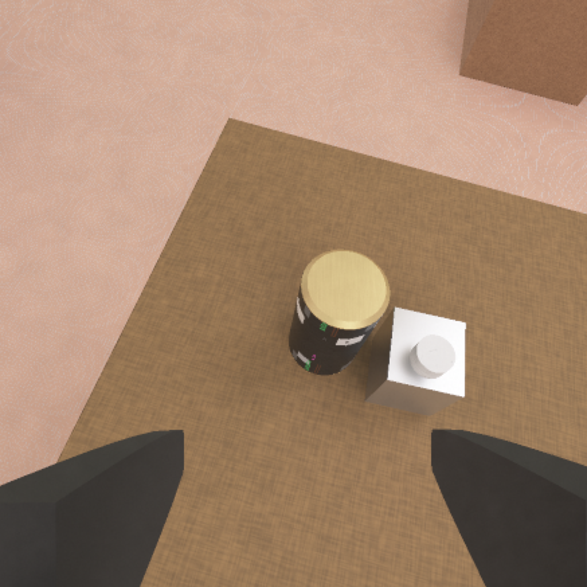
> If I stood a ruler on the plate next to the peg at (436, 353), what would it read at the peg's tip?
1.7 cm.
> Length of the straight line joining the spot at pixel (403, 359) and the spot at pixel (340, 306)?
7.9 cm.
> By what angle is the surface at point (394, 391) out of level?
90 deg.
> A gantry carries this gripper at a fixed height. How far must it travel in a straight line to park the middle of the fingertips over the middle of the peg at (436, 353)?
14.9 cm.
